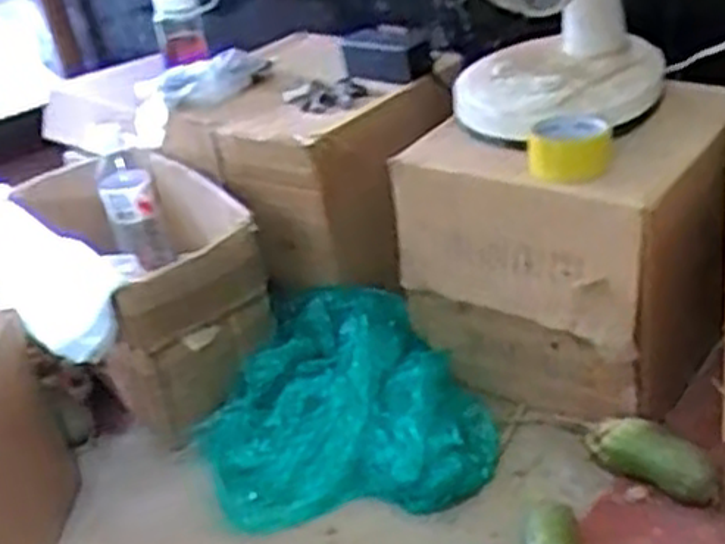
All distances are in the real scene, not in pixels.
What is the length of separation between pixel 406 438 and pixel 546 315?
193mm

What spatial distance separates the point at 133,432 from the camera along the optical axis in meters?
1.170

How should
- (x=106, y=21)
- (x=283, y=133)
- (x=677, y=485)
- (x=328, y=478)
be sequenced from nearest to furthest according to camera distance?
(x=677, y=485)
(x=328, y=478)
(x=283, y=133)
(x=106, y=21)

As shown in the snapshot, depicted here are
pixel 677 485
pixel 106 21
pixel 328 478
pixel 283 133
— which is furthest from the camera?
pixel 106 21

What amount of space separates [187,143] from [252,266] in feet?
0.611

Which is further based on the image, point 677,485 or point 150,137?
point 150,137

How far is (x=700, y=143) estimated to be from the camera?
974 millimetres

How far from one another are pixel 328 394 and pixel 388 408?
72mm

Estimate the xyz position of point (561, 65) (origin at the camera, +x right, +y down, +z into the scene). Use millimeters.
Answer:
(207, -214, 1018)

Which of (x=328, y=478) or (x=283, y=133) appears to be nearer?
(x=328, y=478)

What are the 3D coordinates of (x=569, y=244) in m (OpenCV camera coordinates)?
(0.201, -0.027, 0.935)

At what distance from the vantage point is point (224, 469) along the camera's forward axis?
1.050 metres

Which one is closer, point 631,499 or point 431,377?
point 631,499

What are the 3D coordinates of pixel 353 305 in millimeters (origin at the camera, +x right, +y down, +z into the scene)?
(-10, 39, 1136)

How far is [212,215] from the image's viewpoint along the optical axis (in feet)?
4.005

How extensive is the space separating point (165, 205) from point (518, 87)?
484 millimetres

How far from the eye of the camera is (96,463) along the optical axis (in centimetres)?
113.7

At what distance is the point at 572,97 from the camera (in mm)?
991

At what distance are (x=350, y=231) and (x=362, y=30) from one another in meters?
0.244

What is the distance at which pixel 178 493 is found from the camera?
41.95 inches

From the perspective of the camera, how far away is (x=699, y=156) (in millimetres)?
955

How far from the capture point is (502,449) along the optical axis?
1045 millimetres

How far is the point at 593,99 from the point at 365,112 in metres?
0.268
